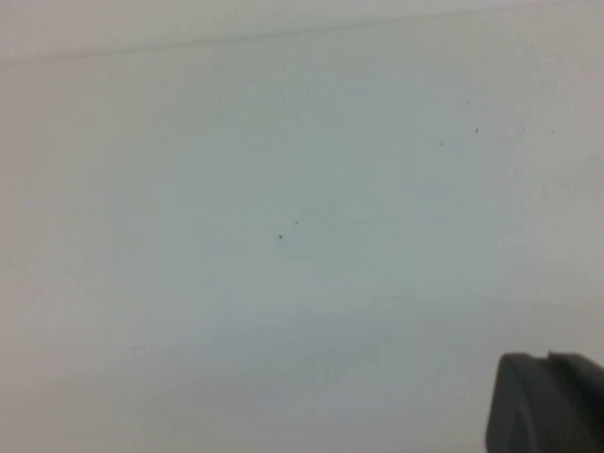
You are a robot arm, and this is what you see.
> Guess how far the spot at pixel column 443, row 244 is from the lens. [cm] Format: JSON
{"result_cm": 34.1}
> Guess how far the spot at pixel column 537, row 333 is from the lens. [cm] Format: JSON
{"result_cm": 29.3}
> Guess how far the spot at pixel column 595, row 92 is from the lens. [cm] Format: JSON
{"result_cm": 44.7}
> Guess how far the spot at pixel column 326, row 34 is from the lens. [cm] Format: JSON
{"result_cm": 54.7}
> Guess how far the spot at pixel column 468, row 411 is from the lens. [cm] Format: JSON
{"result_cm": 26.5}
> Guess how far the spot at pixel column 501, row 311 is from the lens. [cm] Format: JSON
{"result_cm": 30.4}
